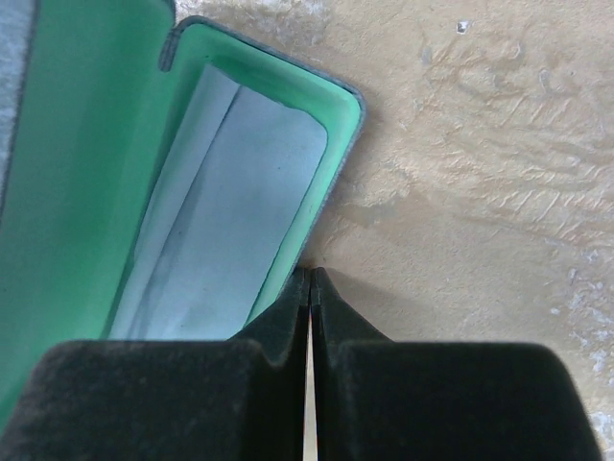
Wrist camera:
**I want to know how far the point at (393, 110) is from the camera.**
about 133 mm

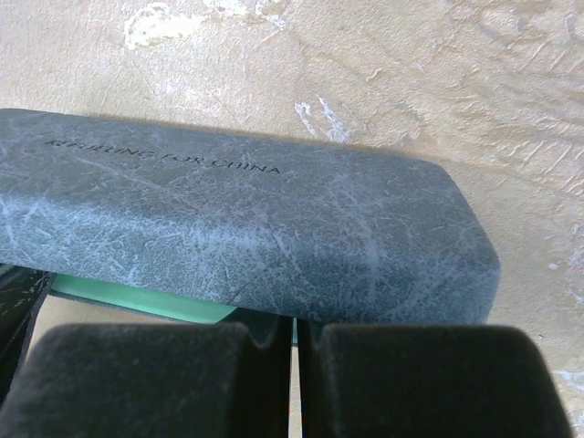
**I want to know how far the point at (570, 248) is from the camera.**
about 133 mm

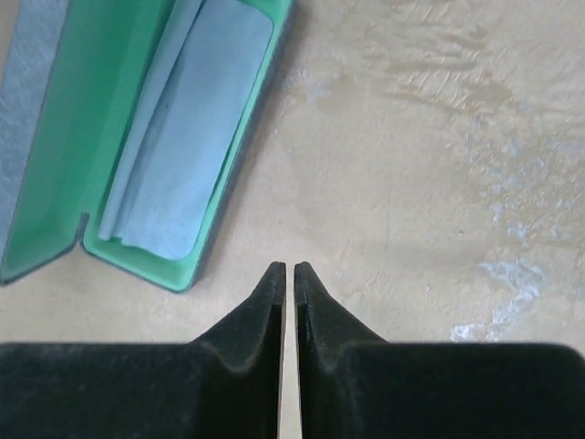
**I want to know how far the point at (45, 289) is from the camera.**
about 249 mm

